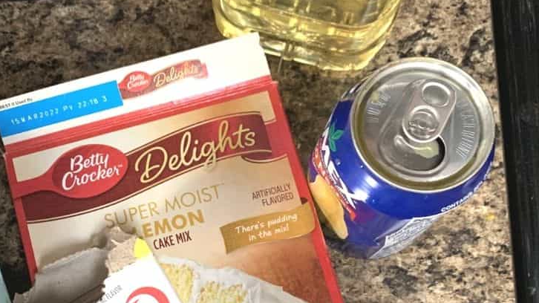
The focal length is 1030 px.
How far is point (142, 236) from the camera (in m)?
0.500
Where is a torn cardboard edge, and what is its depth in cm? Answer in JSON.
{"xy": [75, 278], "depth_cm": 48.7}
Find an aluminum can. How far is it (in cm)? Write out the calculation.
Pixel: (401, 154)
Opposite edges: (332, 243), (466, 74)
Size in pixels = √((466 − 332)² + (243 − 74)²) = 216 px
Actual size ≈ 9.0 cm
Depth = focal length × actual size / size in pixels = 1030 × 9.0 / 216 = 42.9 cm
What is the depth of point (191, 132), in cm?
51.1
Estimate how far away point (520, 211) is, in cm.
52.0
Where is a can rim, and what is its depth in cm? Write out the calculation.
Pixel: (460, 82)
Opposite edges: (352, 110), (494, 129)
Size in pixels = √((494 − 352)² + (129 − 110)²) = 143 px
Actual size ≈ 6.0 cm
Depth = focal length × actual size / size in pixels = 1030 × 6.0 / 143 = 43.2 cm
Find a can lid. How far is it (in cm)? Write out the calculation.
Pixel: (423, 125)
Opposite edges: (355, 102), (491, 147)
Size in pixels = √((491 − 355)² + (147 − 102)²) = 143 px
Actual size ≈ 5.9 cm
Depth = focal length × actual size / size in pixels = 1030 × 5.9 / 143 = 42.5 cm
